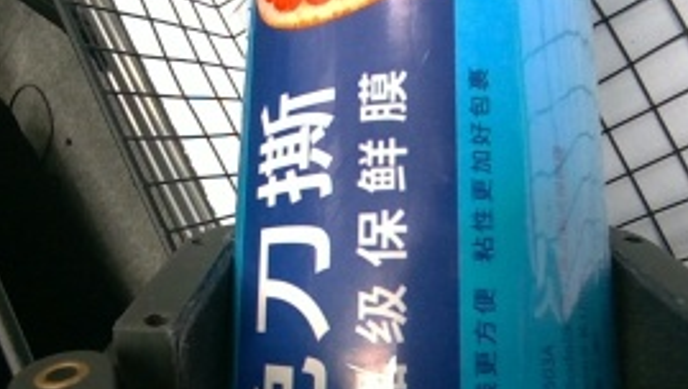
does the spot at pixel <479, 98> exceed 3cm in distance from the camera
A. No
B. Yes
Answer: B
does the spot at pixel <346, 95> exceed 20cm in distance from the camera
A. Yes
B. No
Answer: B
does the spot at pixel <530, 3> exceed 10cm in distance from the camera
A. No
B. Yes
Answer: A
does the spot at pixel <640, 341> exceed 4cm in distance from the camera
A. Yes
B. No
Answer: A
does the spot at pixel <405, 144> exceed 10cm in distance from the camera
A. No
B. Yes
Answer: A
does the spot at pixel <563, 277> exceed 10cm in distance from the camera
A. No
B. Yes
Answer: A
